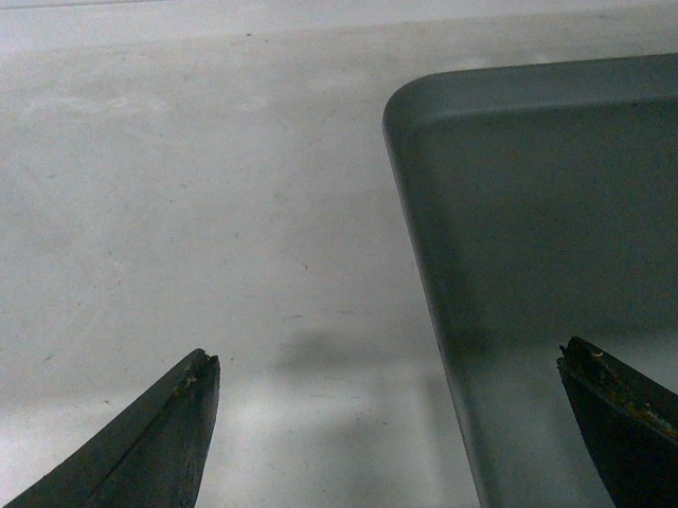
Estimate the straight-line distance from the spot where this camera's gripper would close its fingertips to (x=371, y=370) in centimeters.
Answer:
2.5

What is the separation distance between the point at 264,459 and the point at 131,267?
3.31 inches

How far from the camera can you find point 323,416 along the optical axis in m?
0.12

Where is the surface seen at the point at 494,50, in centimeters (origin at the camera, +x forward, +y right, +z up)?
(23.3, 8.1, 11.7)

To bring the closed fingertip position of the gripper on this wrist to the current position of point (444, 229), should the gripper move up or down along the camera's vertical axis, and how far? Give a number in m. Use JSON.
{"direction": "up", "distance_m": 0.034}

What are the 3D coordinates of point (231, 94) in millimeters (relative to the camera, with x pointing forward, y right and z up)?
(212, -57, 84)

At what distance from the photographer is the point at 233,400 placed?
0.12 metres

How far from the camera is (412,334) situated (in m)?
0.13

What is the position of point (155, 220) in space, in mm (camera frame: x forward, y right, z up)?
(163, -73, 16)

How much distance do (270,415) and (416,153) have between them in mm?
116

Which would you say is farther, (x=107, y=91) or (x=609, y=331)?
(x=107, y=91)

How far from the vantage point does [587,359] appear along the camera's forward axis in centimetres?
9.0

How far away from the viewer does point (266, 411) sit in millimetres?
118

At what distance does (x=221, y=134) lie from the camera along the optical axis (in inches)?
7.57

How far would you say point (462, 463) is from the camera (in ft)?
0.35

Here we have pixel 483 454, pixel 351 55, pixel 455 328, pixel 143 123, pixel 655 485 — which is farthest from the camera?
pixel 351 55

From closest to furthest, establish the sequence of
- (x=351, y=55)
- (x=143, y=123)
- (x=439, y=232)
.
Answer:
1. (x=439, y=232)
2. (x=143, y=123)
3. (x=351, y=55)

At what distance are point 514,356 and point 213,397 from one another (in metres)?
0.08

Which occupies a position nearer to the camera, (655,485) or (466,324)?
(655,485)

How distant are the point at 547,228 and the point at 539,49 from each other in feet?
0.45

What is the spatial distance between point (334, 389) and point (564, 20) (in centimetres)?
25.8

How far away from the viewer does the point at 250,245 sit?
15.3 cm

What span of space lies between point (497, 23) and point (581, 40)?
0.155ft

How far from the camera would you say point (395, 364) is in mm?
124

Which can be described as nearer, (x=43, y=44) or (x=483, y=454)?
(x=483, y=454)

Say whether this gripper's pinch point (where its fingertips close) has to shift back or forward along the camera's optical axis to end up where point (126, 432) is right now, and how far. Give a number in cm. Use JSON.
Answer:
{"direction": "back", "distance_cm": 3.0}

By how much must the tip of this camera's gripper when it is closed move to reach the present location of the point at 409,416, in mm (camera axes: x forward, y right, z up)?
(16, 8, -19)
